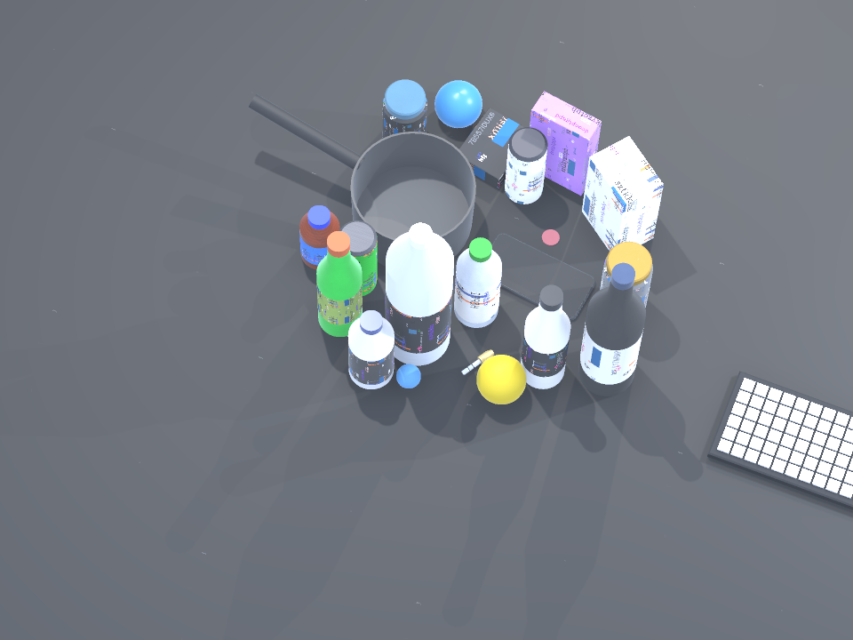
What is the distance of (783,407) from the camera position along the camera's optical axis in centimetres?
395.0

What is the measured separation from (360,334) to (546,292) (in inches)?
10.22

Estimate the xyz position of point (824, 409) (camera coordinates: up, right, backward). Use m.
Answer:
(-0.119, 0.532, -3.950)

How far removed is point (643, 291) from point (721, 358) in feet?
0.520

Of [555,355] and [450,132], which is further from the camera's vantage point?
[450,132]

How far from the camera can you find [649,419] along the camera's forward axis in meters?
3.958

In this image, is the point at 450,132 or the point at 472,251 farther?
the point at 450,132

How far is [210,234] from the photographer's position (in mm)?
4064

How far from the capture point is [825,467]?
391.5 centimetres

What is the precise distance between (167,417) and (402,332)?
339mm

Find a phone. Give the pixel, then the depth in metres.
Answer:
(538, 273), 4.038 metres

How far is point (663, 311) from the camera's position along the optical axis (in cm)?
402.6

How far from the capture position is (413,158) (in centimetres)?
408.9

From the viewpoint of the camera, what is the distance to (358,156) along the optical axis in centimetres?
401.2

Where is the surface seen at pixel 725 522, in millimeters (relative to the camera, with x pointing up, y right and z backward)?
(-267, 395, -3898)

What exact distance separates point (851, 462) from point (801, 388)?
129 mm

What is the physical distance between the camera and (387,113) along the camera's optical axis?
4036mm

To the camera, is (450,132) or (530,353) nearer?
(530,353)
